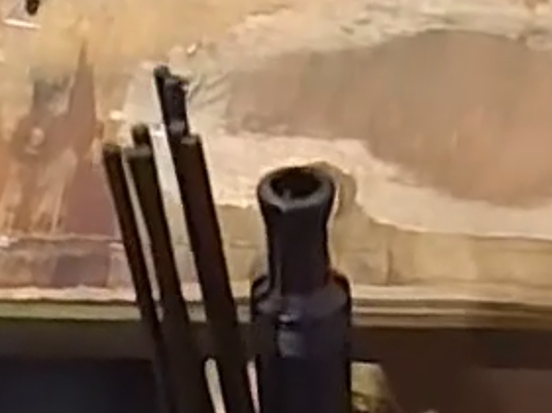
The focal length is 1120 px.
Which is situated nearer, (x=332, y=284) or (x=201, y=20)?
(x=332, y=284)

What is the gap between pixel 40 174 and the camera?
405mm

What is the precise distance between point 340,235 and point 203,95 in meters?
0.08

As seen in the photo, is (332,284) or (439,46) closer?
(332,284)

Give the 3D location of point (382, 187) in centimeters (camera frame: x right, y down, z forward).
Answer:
(3.7, -0.7, 39.8)

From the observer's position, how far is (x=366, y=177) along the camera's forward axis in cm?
40.0

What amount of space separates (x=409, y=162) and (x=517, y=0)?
0.275 ft

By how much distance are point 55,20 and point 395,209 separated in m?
0.16

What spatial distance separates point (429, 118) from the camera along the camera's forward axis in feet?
1.34

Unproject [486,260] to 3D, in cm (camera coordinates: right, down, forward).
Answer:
(7.0, 1.8, 38.0)

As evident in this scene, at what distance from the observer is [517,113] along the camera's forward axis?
0.41m

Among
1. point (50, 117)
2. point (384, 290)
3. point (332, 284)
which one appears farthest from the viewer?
point (50, 117)

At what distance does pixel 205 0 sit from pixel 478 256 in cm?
15.1

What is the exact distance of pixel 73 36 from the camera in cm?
43.5

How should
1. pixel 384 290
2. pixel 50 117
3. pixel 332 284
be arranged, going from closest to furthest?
pixel 332 284 → pixel 384 290 → pixel 50 117

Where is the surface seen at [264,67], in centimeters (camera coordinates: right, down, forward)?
(-0.4, -5.3, 42.5)

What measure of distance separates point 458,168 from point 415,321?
0.06m

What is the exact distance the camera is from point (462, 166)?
1.311 ft

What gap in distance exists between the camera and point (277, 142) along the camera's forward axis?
408 millimetres

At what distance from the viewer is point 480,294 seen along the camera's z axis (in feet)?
1.23

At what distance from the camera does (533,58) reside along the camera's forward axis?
42.1cm

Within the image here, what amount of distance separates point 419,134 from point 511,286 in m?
0.07

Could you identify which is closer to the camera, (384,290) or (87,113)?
(384,290)
